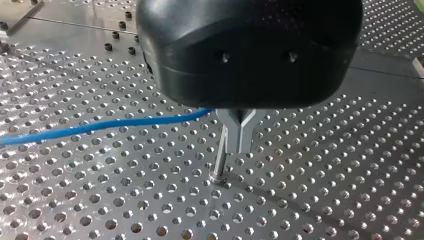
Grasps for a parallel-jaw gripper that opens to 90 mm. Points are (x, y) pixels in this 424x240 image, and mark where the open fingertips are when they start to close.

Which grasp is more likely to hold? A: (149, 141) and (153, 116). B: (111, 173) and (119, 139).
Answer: A

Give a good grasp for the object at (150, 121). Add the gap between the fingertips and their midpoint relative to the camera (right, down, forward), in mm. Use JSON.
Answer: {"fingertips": [[121, 139], [124, 117]], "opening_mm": 29, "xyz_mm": [-91, 2, 304]}

